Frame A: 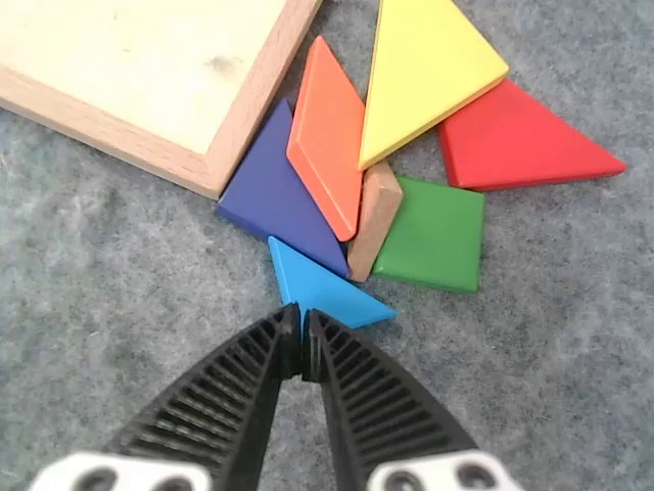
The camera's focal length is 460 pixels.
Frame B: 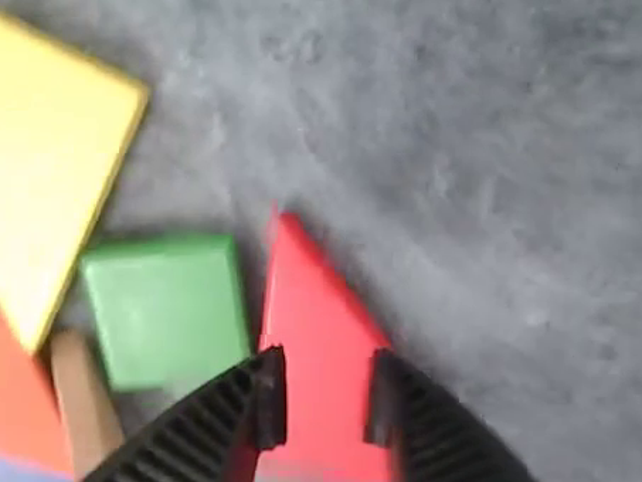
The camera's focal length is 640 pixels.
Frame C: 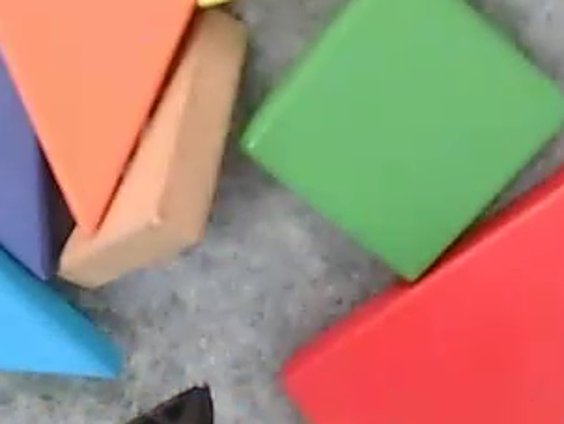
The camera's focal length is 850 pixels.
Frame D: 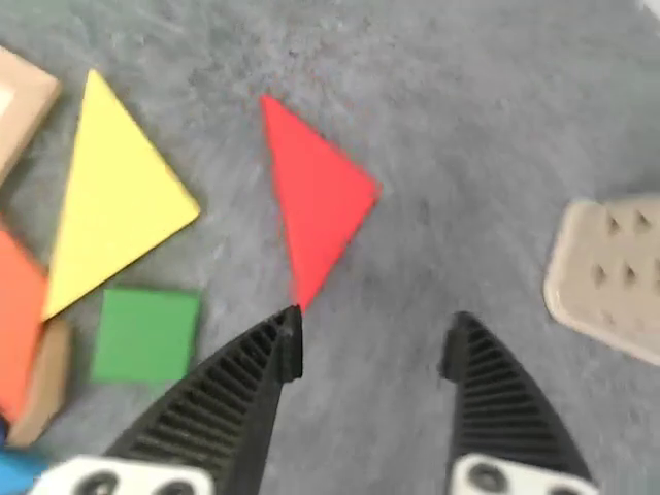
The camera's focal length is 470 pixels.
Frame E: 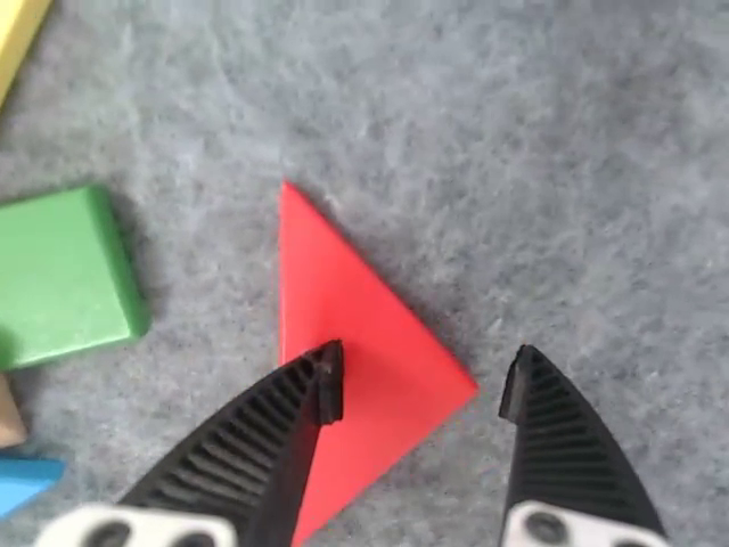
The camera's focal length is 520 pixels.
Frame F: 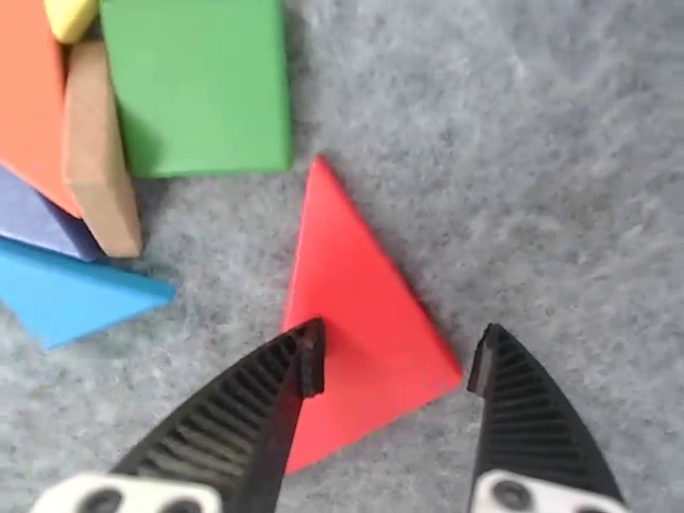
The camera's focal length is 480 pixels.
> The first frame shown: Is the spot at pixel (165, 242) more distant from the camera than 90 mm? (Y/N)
Y
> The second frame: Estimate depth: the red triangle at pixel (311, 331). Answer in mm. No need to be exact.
Approximately 152 mm.
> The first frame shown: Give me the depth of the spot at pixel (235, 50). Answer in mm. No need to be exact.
The camera is 166 mm from the spot at pixel (235, 50).
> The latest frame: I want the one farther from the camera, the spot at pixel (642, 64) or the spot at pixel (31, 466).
The spot at pixel (31, 466) is further.
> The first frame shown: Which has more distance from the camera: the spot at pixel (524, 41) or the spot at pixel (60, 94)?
That would be the spot at pixel (524, 41).
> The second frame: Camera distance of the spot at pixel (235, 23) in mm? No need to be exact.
The camera is 136 mm from the spot at pixel (235, 23).
